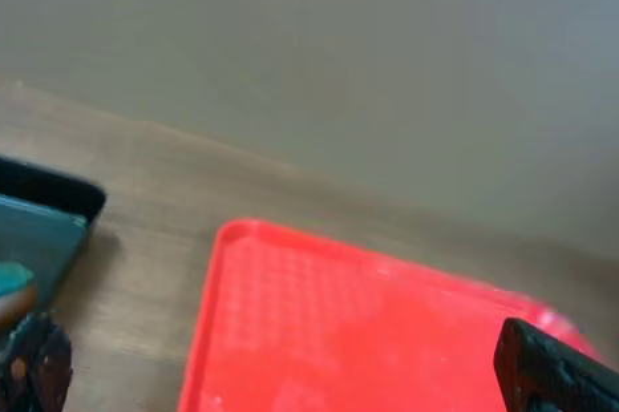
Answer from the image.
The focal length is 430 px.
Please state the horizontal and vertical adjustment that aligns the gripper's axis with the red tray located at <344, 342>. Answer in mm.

Move the gripper 52 mm to the right and 195 mm down.

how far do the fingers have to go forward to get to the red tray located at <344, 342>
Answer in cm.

Approx. 19.3 cm.

